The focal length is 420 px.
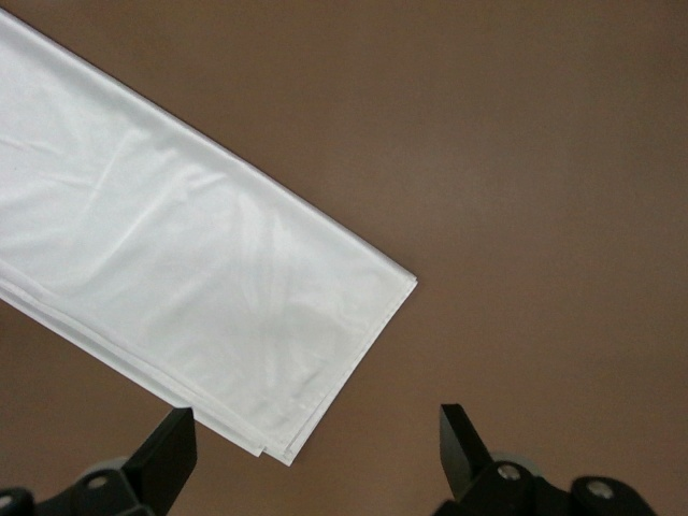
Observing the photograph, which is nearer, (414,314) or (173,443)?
(173,443)

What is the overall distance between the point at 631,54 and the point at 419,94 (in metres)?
0.286

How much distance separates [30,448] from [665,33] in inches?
42.52

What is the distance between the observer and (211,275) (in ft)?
1.945

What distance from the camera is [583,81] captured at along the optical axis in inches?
21.93

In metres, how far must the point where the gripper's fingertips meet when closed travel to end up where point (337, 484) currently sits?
0.535

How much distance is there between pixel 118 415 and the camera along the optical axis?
2.028 ft

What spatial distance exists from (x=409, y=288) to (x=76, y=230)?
1.583ft

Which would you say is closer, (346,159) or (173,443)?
(173,443)

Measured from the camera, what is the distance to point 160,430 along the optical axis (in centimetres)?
13.0

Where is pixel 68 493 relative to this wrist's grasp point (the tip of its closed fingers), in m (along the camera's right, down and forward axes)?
(-0.056, -0.004, -0.065)

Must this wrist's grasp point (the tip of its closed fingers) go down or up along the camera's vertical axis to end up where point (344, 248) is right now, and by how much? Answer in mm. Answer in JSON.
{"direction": "up", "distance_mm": 75}

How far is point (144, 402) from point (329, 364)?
283mm

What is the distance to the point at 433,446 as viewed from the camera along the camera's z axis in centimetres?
61.1

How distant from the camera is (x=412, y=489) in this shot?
2.029 ft

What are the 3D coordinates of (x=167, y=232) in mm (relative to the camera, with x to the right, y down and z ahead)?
(-255, -38, 589)

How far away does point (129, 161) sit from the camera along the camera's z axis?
58.2 centimetres

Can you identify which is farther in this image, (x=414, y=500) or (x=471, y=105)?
(x=414, y=500)

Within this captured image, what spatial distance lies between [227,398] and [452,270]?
375 millimetres

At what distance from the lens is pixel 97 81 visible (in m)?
0.572

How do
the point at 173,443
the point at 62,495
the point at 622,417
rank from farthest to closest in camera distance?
the point at 622,417 → the point at 173,443 → the point at 62,495

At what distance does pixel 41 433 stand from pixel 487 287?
0.699 meters

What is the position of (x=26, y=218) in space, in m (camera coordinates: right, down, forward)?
(-0.461, -0.059, 0.593)

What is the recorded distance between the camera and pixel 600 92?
55.8cm

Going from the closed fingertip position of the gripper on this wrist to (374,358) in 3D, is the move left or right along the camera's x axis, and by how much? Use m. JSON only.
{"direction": "right", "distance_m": 0.051}

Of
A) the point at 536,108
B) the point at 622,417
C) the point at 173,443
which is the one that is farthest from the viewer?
the point at 622,417

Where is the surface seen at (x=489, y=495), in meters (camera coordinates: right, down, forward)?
(0.033, 0.054, 0.095)
